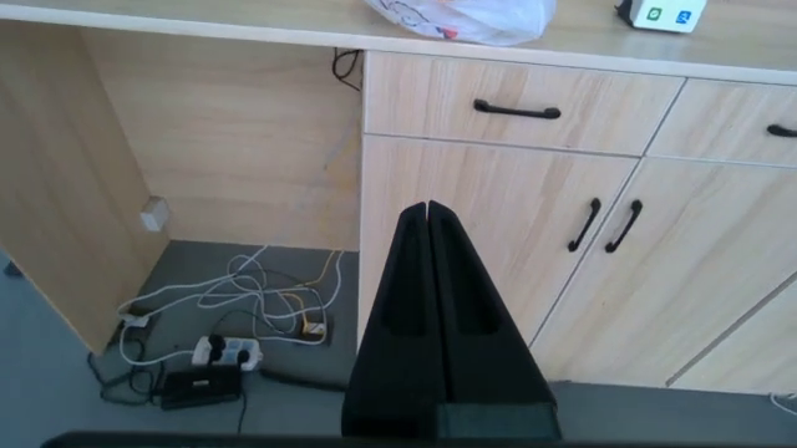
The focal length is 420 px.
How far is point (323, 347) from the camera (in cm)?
127.9
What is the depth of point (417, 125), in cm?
64.0
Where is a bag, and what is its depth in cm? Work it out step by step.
Pixel: (493, 23)
Edge pixels: (394, 23), (547, 23)
Apparent span = 547 - 394 = 153 px
Real span ≈ 18.8 cm
Depth = focal length × real span / apparent span = 420 × 18.8 / 153 = 51.6 cm
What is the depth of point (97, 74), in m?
1.079
